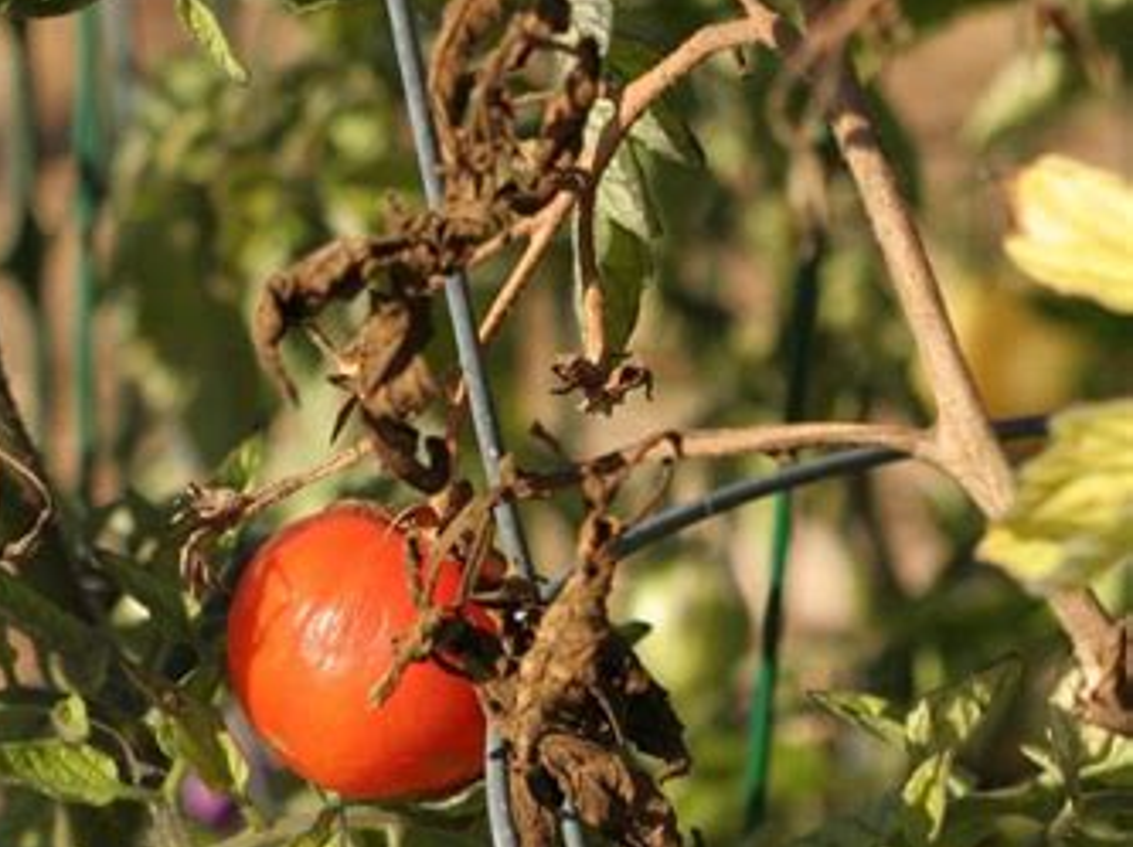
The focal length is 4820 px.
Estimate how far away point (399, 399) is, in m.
0.944
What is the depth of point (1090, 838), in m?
1.075
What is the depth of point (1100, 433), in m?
0.893
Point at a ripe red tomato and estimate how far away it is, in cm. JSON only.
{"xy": [345, 654], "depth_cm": 102.4}
